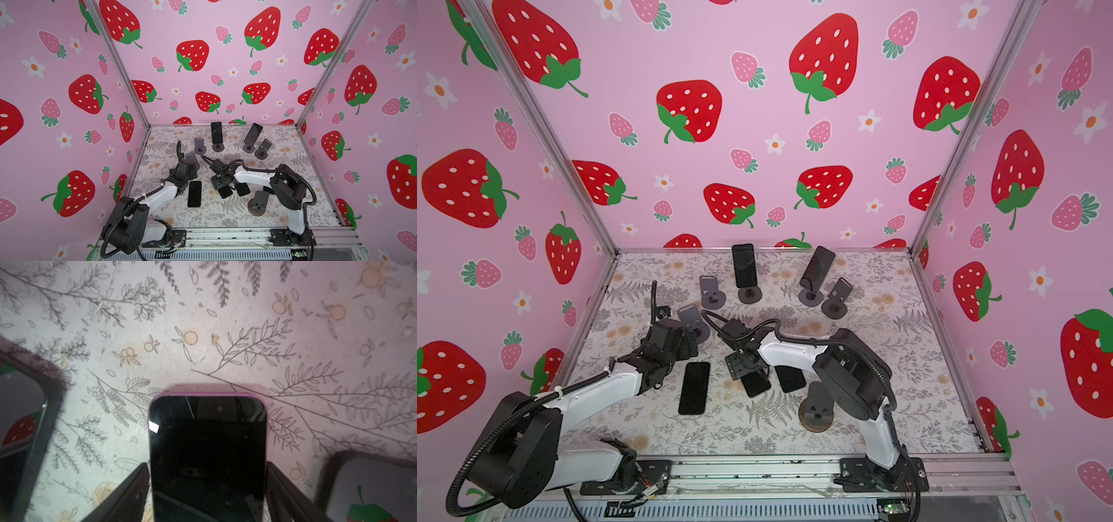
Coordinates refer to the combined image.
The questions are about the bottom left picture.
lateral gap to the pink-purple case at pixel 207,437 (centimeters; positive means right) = 0.2
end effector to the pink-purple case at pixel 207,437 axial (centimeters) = 0.6
